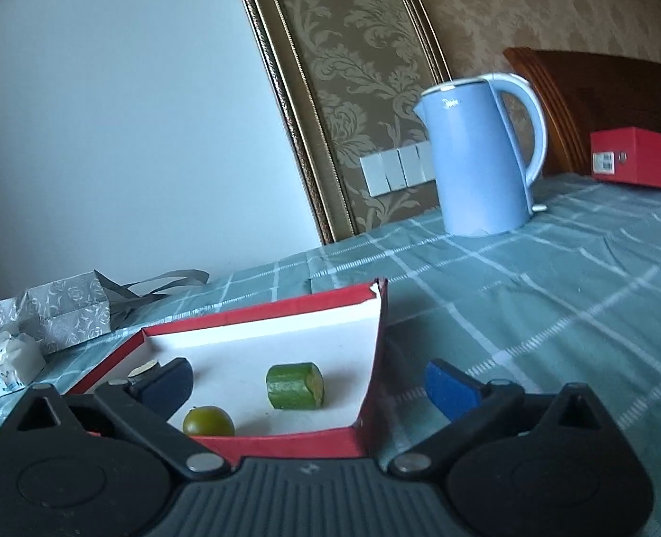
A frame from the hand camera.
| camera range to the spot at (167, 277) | 64.9 cm |
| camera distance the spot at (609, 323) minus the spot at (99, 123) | -47.6 cm |
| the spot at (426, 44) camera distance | 69.3 cm |
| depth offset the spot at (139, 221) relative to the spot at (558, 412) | 69.7 cm |
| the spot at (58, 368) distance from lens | 44.5 cm |
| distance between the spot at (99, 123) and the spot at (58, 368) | 59.8 cm |
